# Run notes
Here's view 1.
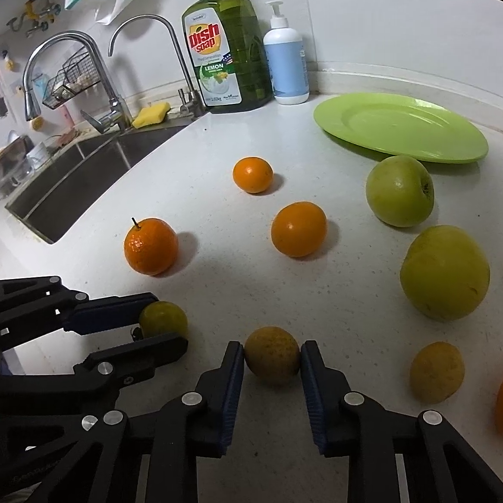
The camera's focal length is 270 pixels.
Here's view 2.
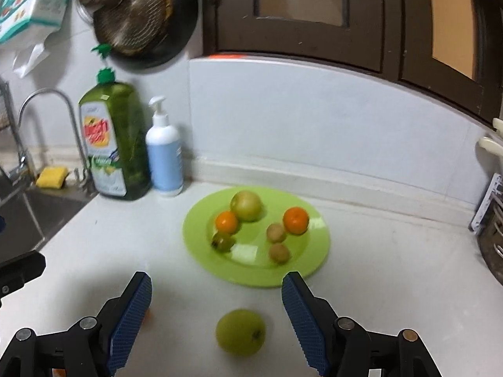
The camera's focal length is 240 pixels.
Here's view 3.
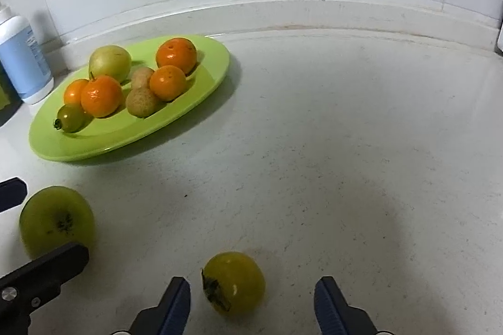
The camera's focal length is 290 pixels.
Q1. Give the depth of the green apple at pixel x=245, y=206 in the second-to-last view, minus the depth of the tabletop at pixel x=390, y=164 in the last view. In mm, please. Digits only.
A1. 180

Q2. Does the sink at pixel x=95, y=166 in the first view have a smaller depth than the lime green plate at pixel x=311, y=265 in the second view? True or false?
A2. false

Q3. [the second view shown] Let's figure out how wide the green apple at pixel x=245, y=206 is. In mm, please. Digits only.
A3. 55

